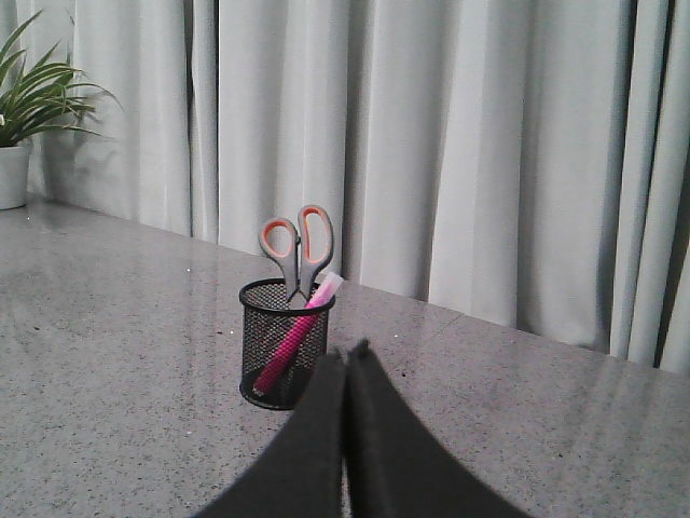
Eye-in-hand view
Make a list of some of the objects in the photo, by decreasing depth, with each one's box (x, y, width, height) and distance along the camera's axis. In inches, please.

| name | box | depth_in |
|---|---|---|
| green potted plant | [0, 11, 106, 198] | 42.8 |
| scissors | [259, 205, 74, 98] | 29.5 |
| white curtain | [32, 0, 658, 373] | 27.0 |
| pink marker | [253, 272, 91, 124] | 19.6 |
| black mesh pen holder | [239, 278, 96, 132] | 18.6 |

